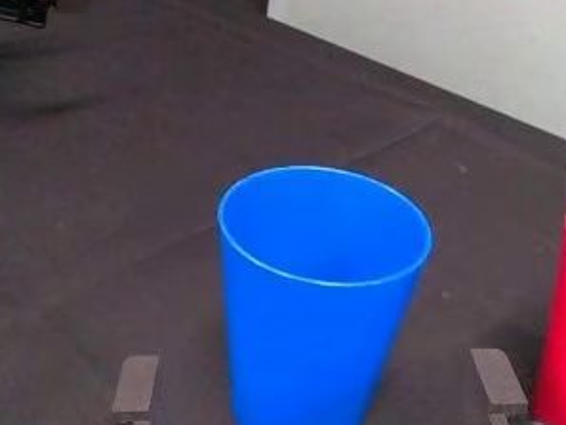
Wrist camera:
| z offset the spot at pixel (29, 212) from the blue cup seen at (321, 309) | 145 mm |
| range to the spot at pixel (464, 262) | 359 mm |
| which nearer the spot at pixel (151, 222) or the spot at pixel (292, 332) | The spot at pixel (292, 332) |
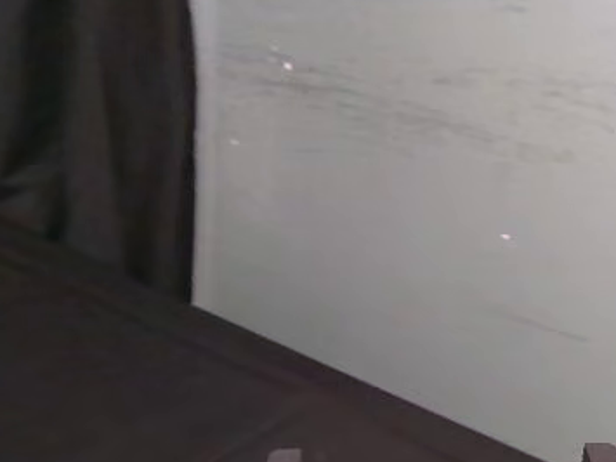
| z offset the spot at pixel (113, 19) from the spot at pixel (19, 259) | 195 mm |
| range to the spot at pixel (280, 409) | 464 mm |
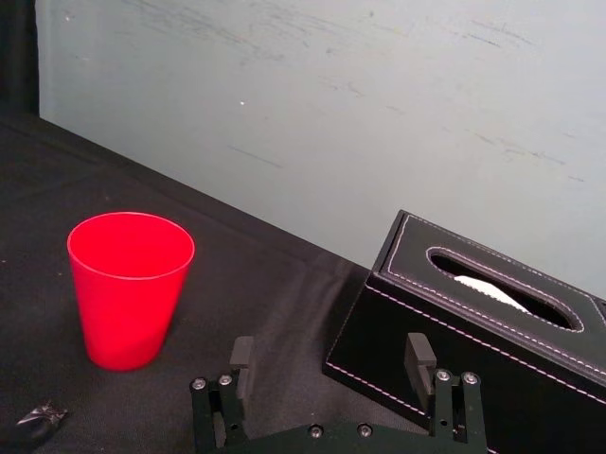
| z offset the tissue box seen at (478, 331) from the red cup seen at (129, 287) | 38 mm |
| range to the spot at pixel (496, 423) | 241 mm |
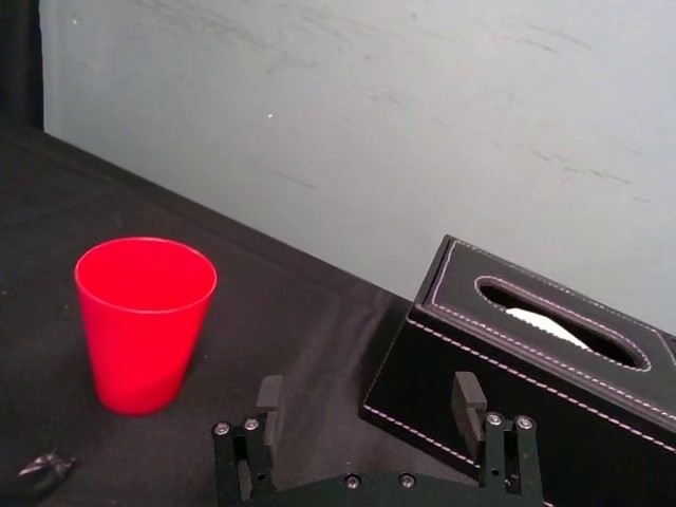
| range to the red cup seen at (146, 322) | 182 mm |
